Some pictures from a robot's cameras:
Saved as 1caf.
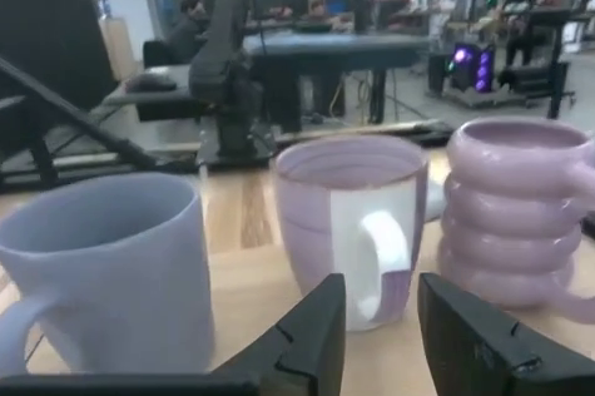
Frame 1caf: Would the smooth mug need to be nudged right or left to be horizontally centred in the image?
right

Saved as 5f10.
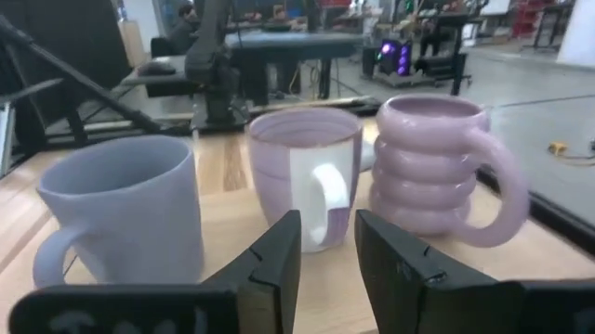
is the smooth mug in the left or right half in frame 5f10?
left

